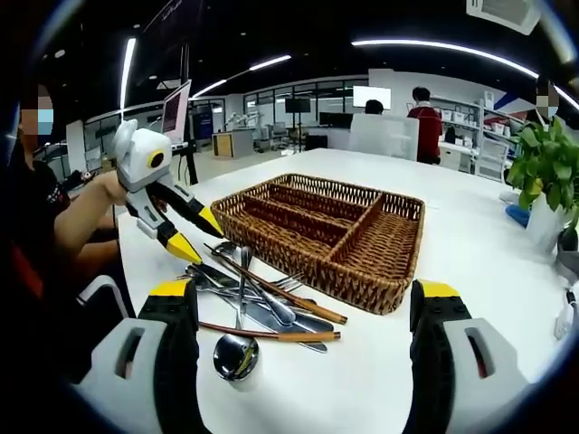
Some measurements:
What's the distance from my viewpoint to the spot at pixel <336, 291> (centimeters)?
around 20.4 centimeters
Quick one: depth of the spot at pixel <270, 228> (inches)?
around 13.8 inches
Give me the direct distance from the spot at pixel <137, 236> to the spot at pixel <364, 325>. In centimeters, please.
around 46.9 centimeters
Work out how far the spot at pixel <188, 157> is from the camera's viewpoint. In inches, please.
around 29.8 inches
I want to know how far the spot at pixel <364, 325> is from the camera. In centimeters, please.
around 16.7 centimeters
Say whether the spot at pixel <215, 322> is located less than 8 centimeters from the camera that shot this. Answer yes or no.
no
